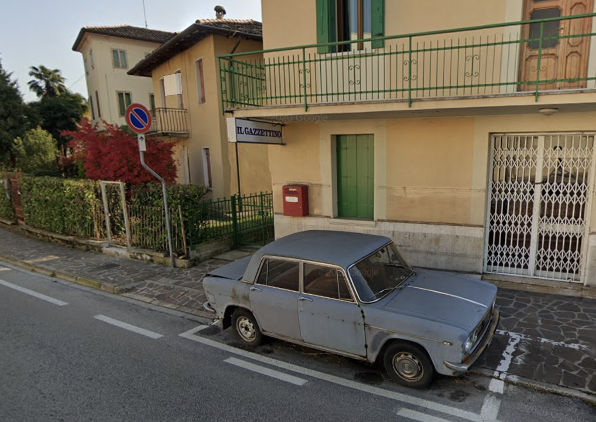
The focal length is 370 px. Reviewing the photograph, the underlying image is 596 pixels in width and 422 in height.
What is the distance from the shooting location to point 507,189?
6766 mm

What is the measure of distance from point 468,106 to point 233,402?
528cm

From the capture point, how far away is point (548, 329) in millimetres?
5164

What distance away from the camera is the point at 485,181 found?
22.0 feet

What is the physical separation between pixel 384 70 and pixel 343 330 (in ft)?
16.6

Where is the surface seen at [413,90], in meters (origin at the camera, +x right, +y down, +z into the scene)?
(2.06, -2.14, 6.62)

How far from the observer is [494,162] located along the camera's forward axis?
6.78 m

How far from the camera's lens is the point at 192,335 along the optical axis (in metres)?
5.57

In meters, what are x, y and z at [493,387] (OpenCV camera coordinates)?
(2.12, 1.91, 4.04)

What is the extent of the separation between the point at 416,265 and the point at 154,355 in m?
5.05

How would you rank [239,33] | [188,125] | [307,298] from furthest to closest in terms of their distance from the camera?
[188,125]
[239,33]
[307,298]

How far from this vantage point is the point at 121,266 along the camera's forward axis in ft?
29.6

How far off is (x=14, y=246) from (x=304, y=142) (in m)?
9.86

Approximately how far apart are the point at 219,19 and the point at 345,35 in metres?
10.3

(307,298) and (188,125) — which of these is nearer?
(307,298)

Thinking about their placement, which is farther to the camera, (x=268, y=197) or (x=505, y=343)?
(x=268, y=197)

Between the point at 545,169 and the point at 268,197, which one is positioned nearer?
the point at 545,169

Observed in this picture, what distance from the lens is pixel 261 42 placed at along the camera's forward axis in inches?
574

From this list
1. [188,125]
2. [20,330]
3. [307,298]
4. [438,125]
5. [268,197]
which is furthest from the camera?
[188,125]

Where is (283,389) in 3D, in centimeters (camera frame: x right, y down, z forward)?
(-16, 198, 412)

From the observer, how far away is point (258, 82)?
29.8 ft

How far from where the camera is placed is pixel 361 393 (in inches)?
157

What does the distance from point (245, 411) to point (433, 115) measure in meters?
5.66
